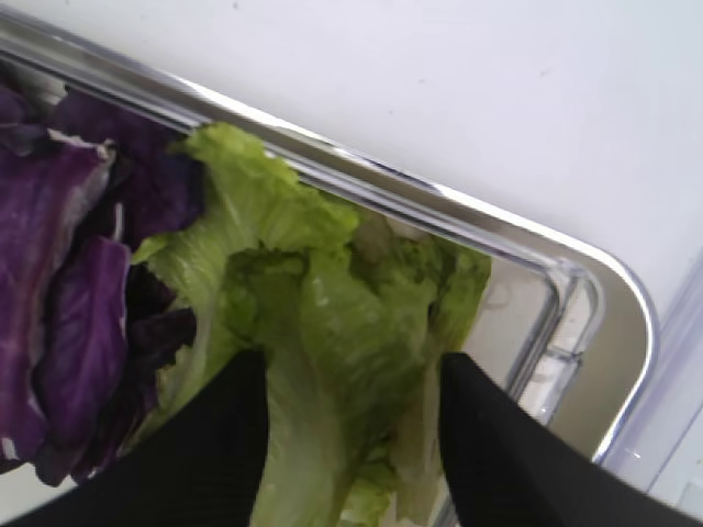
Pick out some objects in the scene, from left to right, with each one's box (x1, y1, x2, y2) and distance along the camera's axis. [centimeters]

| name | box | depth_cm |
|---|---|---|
| metal tray | [0, 7, 658, 462] | 16.7 |
| purple cabbage leaf | [0, 67, 53, 156] | 14.0 |
| purple cabbage leaf | [34, 237, 131, 484] | 15.3 |
| purple cabbage leaf | [49, 90, 204, 250] | 14.5 |
| purple cabbage leaf | [71, 373, 157, 483] | 16.3 |
| purple cabbage leaf | [125, 264, 176, 327] | 15.5 |
| purple cabbage leaf | [129, 309, 197, 375] | 15.6 |

